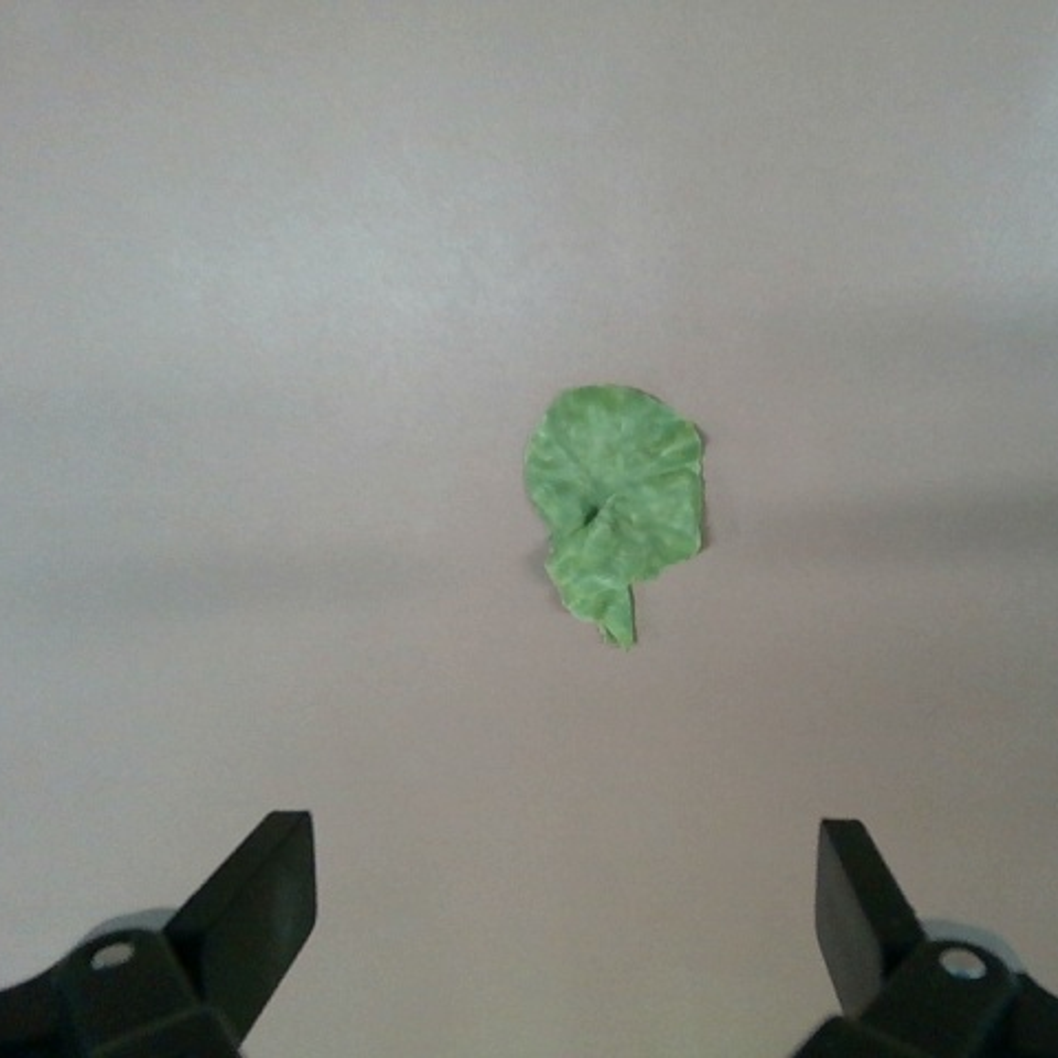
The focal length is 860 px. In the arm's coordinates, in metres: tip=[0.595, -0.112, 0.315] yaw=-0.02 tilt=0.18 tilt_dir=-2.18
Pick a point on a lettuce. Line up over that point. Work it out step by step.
Lettuce: at (616, 503)
Where the gripper would land: (659, 517)
Error right in the picture ≈ -0.024 m
Error up in the picture ≈ 0.008 m
Picture right, in the arm's axes = (cos(yaw), sin(yaw)) = (cos(-0.02), sin(-0.02)) = (1.000, -0.020)
Picture up, in the arm's axes = (-sin(yaw), cos(yaw)) = (0.020, 1.000)
Move = error right × picture right + error up × picture up = -0.024 × (1.000, -0.020) + 0.008 × (0.020, 1.000) = (-0.024, 0.008) m
New position = tip + move = (0.595, -0.112) + (-0.024, 0.008) = (0.571, -0.104) m
Length of the move = √((-0.024)² + 0.008²) = 0.025 m
Lined up to begin with (within 0.02 m)? 0.025 ≥ 0.02, so no
